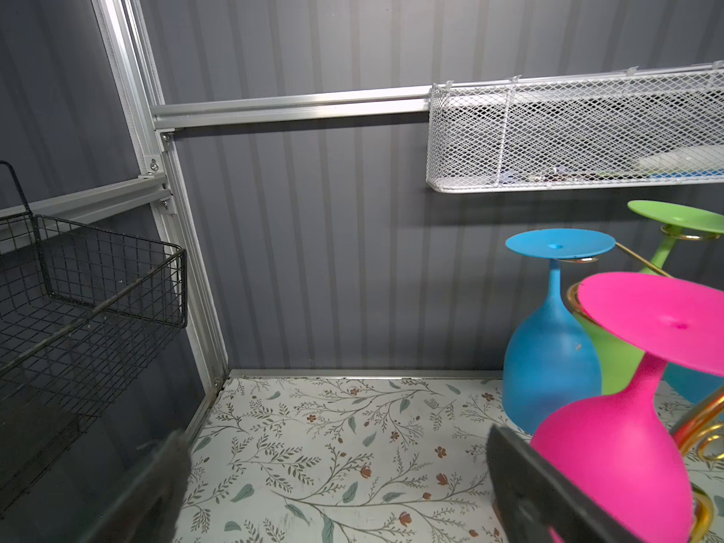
> From where this photo was taken, how far away is the spot at (362, 407)? Roughly is fine.
543 mm
> From where this photo was taken, how far away is the spot at (170, 454)? Roughly is fine.
79 mm
> From where this photo was taken, how far away is the spot at (203, 120)? Roughly is fine.
444 mm
> From where this photo was taken, how far away is the spot at (519, 221)? Roughly is fine.
527 mm
> From where this photo was taken, how far away is the spot at (488, 418)? Roughly is fine.
522 mm
> From where this photo was taken, how far away is the spot at (162, 173)? Roughly is fine.
463 mm
